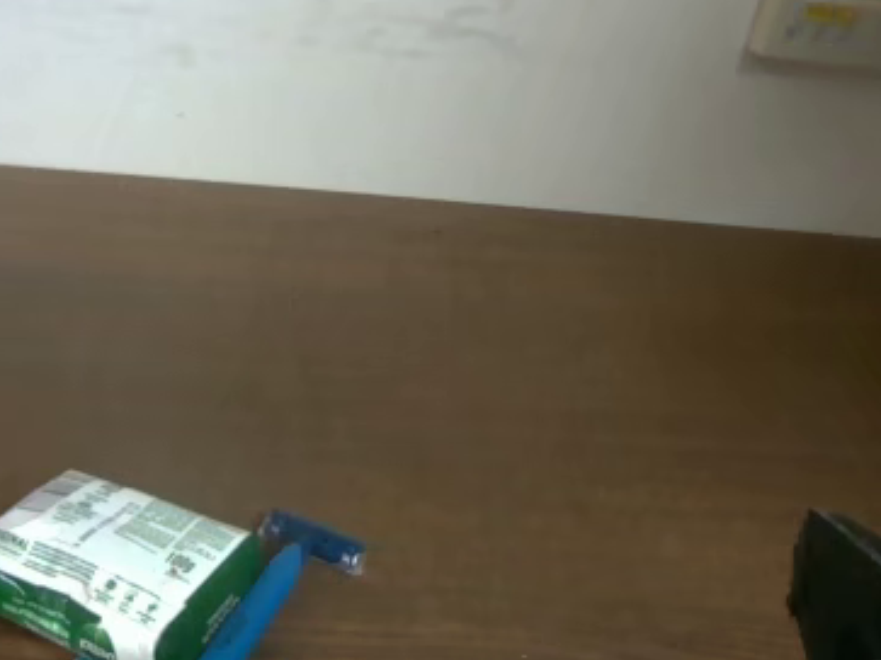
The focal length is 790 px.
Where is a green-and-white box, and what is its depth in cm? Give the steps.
Pixel: (120, 573)
Opposite edges: (71, 648), (147, 496)
Apparent span = √((147 − 71)² + (648 − 496)²) = 170 px
Physical span ≈ 5.3 cm
Depth = focal length × physical span / apparent span = 790 × 5.3 / 170 = 24.6 cm
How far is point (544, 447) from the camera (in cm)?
38.3
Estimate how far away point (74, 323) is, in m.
0.43
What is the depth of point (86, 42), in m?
0.56
